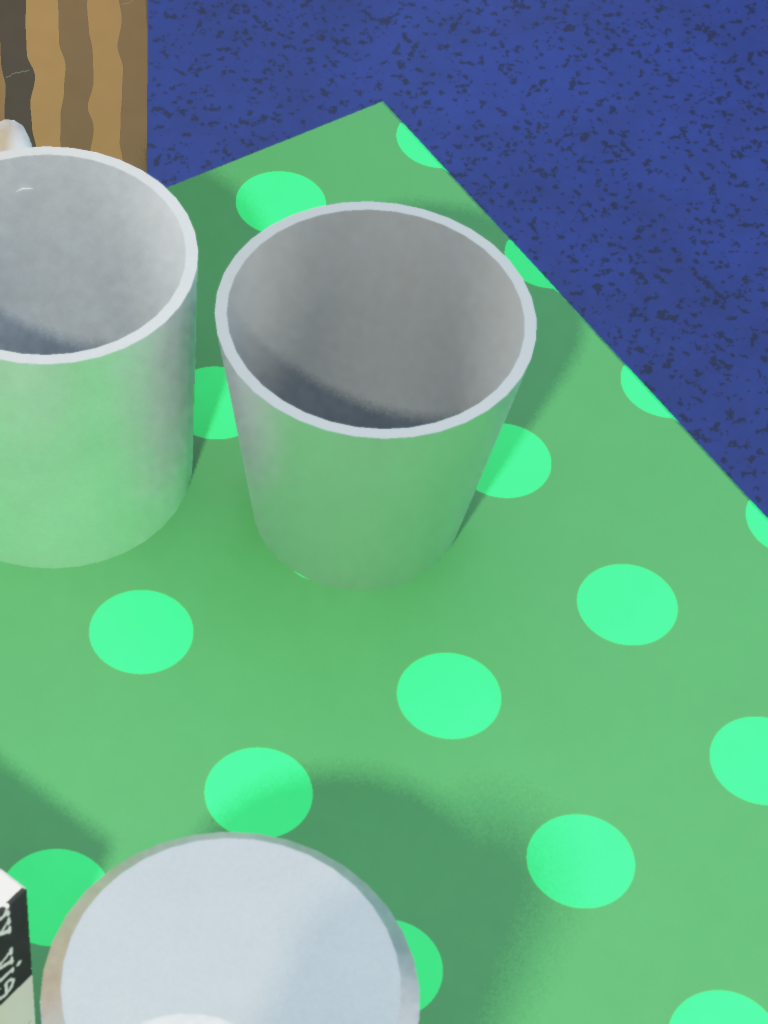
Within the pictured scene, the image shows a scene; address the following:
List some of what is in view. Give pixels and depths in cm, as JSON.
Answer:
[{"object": "cup", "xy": [369, 359], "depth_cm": 73.3}]

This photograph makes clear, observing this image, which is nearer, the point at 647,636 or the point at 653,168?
the point at 647,636

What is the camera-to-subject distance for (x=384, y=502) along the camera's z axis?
678 mm

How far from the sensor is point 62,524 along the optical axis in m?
0.701

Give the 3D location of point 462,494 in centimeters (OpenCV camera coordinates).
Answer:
(2.1, -0.5, 69.6)

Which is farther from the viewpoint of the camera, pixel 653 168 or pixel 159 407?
pixel 653 168

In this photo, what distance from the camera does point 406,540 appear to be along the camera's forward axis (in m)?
0.698

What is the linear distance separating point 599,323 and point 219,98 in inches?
14.51

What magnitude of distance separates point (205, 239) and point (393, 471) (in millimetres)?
160

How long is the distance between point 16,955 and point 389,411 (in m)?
0.218

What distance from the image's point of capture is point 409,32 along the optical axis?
218.3 centimetres

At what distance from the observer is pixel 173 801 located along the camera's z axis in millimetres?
672

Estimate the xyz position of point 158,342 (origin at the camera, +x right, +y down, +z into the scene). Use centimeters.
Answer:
(-5.6, -4.2, 66.6)

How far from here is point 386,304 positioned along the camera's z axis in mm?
720

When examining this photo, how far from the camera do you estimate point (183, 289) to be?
0.671m

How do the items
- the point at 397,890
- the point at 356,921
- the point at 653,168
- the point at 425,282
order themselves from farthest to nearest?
the point at 653,168, the point at 425,282, the point at 397,890, the point at 356,921

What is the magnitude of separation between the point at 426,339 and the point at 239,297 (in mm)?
61

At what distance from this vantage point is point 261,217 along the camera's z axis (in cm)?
80.4
